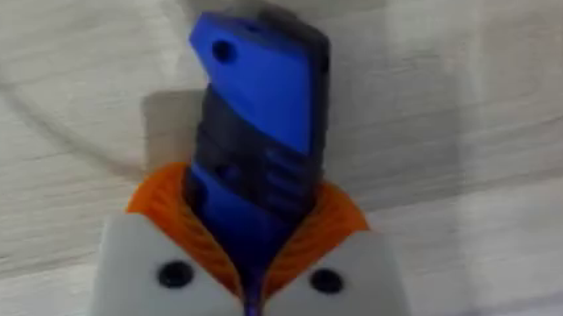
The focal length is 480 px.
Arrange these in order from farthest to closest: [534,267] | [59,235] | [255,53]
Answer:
1. [534,267]
2. [59,235]
3. [255,53]

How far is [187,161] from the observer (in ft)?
0.641

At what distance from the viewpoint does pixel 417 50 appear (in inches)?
7.16

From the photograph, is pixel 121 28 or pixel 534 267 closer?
pixel 121 28

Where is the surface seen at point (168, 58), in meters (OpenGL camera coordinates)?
(-0.041, 0.036, -0.171)

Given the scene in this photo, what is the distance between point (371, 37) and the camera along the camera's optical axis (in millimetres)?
177

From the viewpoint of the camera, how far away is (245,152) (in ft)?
0.548

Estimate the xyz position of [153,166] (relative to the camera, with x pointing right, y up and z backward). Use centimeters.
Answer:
(-5.3, -0.4, -19.5)

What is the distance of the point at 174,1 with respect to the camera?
0.161 meters

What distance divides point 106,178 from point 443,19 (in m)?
0.144

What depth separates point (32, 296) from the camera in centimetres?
22.7

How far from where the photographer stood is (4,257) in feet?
0.694

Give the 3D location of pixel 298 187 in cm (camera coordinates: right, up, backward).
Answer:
(0.6, -1.0, -17.0)

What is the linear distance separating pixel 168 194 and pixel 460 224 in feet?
0.451

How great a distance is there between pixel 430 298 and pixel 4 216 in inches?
8.24

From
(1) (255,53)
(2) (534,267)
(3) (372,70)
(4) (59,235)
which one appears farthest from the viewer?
(2) (534,267)

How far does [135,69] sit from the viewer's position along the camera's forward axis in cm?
17.2

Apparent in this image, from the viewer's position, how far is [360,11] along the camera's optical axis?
171 mm

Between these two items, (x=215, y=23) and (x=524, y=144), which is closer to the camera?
(x=215, y=23)

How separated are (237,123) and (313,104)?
27mm

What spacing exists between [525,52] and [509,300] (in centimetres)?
14.1

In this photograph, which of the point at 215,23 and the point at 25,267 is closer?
the point at 215,23

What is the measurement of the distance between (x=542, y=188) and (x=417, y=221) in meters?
0.056
